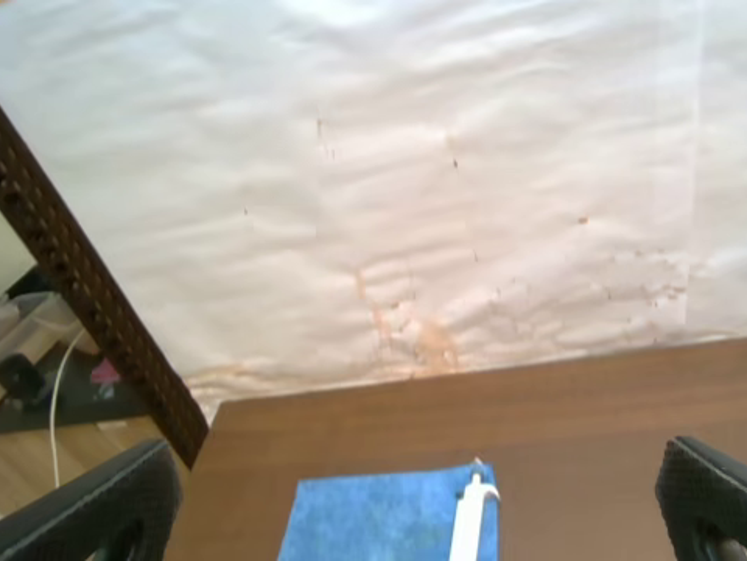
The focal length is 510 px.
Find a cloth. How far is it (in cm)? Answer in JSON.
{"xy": [371, 515], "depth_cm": 69.1}
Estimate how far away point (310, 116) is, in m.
0.652
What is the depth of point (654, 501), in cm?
62.3
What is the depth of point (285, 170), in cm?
69.2
